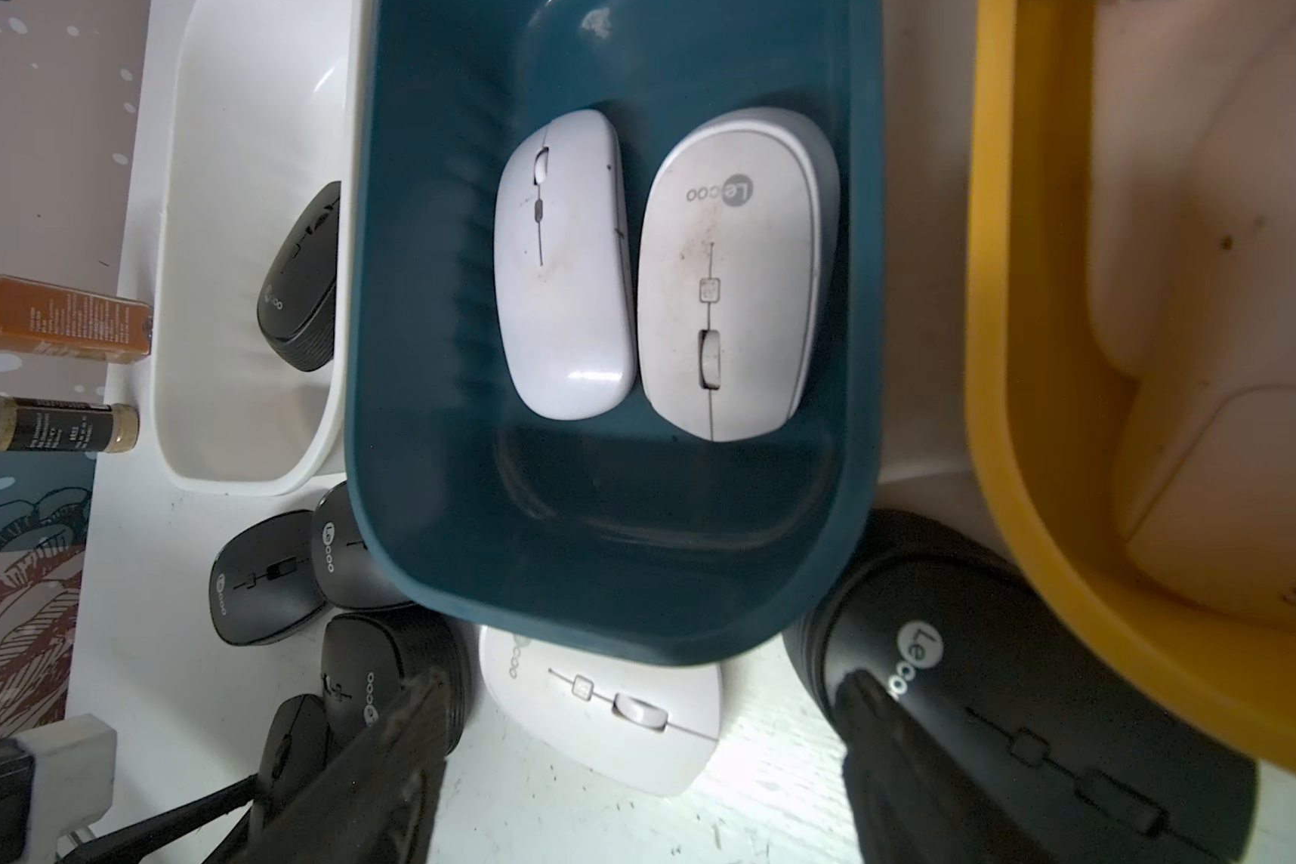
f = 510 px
Operator: If the box drawn around the black mouse at (268, 600) is expanded until it covers the white mouse at (560, 245) too, which vertical edge of the box stays where it was, the right or left one?
A. right B. left
Robot: B. left
Operator: In the camera's image, would moving the black mouse at (268, 600) straight to the right head it toward the stray mouse at (742, 216)?
A. yes B. no
Robot: A. yes
